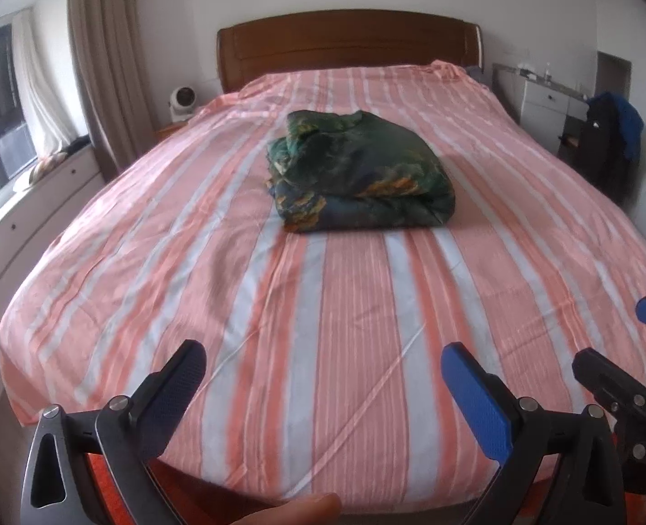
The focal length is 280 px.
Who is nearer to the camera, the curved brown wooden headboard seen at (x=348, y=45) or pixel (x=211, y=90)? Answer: the curved brown wooden headboard seen at (x=348, y=45)
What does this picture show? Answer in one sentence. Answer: It shows a folded dark green patterned cloth on a bed with a striped cover, seen from behind black gripper jaws.
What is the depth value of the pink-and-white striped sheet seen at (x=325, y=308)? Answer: 32.4 cm
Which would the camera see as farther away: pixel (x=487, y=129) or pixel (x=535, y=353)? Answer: pixel (x=487, y=129)
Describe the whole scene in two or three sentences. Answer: A bed with a striped pink, orange and white cover stands in a bedroom, with a folded dark green patterned cloth lying on top of it. Behind it is a brown wooden headboard against a pale wall, with a curtained window on the left and a white desk or dresser on the right. Black gripper jaws, one with a blue pad, reach in from the bottom of the view.
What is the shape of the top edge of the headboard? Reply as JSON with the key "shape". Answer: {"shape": "gently curved arch"}
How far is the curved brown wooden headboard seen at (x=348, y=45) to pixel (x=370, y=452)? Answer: 202.7 cm
